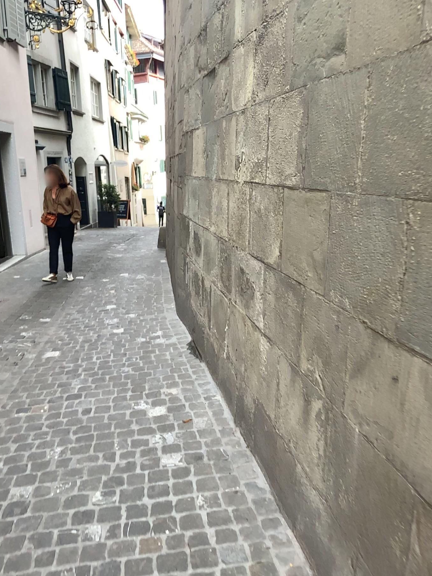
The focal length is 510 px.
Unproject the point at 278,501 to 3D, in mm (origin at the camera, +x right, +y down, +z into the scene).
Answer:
(269, 923, 2205)

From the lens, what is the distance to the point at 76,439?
2.82 meters

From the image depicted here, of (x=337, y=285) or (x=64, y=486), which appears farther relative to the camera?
(x=64, y=486)

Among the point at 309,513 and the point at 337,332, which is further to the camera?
the point at 309,513

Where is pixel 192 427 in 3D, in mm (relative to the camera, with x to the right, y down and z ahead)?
(-133, 797, 2903)

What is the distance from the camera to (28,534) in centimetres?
209

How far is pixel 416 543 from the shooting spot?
1217mm

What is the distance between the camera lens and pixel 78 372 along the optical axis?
3.75 meters

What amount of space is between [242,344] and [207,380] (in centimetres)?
90

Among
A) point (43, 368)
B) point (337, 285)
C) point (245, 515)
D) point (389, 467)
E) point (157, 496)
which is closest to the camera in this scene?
point (389, 467)

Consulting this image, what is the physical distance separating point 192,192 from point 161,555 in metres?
2.71

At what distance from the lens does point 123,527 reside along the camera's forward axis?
6.97ft

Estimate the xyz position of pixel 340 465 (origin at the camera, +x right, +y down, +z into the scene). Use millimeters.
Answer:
(394, 564, 1619)

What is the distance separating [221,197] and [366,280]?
1.79 m

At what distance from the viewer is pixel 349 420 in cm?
154

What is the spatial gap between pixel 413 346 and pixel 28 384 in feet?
9.94

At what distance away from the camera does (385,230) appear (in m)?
1.33

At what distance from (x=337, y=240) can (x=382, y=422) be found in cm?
58

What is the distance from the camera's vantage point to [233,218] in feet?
9.42

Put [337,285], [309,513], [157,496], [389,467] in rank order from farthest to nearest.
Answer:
[157,496], [309,513], [337,285], [389,467]

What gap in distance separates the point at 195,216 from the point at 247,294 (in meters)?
1.48

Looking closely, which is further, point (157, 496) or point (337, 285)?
point (157, 496)

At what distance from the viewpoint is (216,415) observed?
119 inches
